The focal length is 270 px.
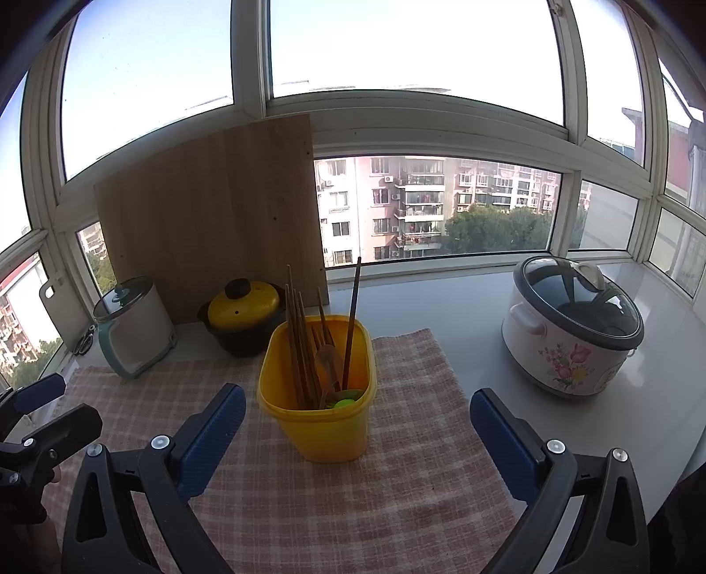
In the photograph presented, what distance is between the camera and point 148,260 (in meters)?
0.49

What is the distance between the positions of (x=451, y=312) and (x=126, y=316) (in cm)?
66.7

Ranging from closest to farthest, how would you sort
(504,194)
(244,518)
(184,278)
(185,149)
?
1. (244,518)
2. (185,149)
3. (184,278)
4. (504,194)

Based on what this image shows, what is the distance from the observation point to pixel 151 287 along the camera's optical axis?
0.45 metres

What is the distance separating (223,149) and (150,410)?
509 millimetres

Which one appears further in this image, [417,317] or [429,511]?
[417,317]

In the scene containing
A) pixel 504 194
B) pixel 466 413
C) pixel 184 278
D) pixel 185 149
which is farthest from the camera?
pixel 504 194

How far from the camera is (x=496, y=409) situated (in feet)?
0.29

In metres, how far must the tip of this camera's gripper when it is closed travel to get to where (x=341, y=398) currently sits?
0.15

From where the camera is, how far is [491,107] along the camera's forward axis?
0.48 metres

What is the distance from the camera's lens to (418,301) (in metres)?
0.60

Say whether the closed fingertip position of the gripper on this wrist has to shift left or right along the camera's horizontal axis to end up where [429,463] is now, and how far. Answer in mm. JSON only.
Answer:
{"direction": "right", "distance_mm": 94}

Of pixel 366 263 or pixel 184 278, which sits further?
pixel 366 263

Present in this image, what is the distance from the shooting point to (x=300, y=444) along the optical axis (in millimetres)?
276

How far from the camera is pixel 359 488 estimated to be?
0.28m

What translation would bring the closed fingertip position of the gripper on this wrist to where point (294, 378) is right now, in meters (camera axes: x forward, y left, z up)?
(0.184, 0.074, -0.050)

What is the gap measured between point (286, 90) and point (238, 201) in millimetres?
280

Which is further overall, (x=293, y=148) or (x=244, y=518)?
(x=293, y=148)

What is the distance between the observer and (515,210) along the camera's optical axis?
0.67 metres

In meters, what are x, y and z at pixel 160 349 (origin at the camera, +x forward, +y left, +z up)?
(0.465, 0.417, -0.092)

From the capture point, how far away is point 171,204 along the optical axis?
1.458ft

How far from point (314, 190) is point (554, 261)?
0.49 meters

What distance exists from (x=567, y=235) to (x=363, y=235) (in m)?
0.69

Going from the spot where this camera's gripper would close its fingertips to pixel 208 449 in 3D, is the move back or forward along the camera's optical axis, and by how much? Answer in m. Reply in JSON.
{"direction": "back", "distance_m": 0.055}

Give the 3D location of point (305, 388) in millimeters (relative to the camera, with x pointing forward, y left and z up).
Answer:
(309, 60, -96)

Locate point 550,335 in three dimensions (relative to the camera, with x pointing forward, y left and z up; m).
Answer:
(0.310, -0.274, -0.040)

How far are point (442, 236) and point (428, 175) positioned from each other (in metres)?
0.17
